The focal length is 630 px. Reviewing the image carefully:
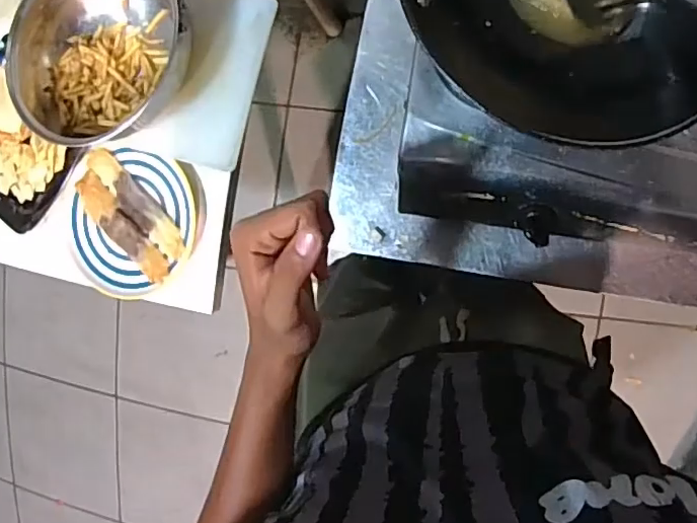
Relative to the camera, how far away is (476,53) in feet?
1.563

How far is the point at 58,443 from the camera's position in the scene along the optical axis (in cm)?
168.9

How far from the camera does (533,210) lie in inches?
23.34

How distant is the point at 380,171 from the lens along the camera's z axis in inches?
27.45

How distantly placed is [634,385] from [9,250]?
1.357m

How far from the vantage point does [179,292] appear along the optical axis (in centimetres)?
75.7

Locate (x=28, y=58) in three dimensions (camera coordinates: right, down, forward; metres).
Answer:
(-0.372, -0.222, 0.618)

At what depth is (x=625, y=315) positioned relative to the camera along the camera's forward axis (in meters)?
1.442

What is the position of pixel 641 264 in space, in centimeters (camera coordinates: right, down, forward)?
(33.7, 0.6, 66.5)

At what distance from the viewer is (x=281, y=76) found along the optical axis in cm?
147.2

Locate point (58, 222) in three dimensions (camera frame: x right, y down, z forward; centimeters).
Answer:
(-38.8, -4.6, 76.7)

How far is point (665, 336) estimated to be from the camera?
4.590 feet

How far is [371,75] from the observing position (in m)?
0.686
